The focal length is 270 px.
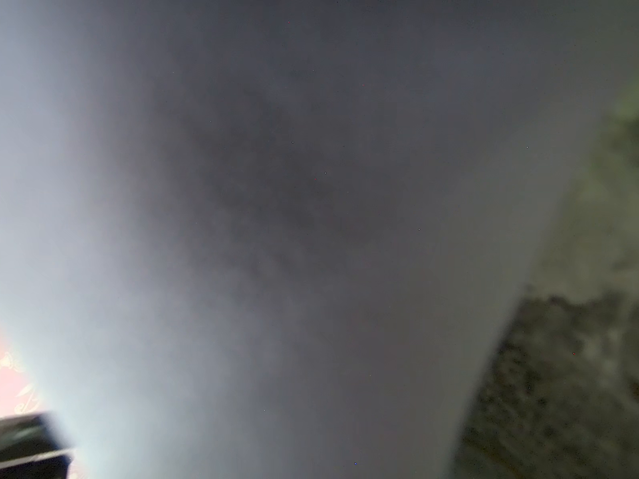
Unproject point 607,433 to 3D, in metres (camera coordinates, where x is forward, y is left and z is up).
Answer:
(0.049, -0.046, -0.029)

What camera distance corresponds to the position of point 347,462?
65 mm

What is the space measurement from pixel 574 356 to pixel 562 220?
2.2 cm

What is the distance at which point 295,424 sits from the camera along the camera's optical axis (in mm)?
65

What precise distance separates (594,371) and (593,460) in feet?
0.05

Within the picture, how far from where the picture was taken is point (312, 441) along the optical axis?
0.06 metres

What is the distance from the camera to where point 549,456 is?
0.06 meters

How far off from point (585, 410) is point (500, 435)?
0.02 m

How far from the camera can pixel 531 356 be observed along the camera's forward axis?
54 mm

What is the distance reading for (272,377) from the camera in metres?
0.07

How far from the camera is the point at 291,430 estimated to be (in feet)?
0.21

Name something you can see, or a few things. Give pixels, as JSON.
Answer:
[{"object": "cloth", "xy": [284, 207]}]

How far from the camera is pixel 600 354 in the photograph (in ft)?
0.16

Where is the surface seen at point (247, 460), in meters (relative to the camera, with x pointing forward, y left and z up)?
(0.068, 0.019, -0.052)
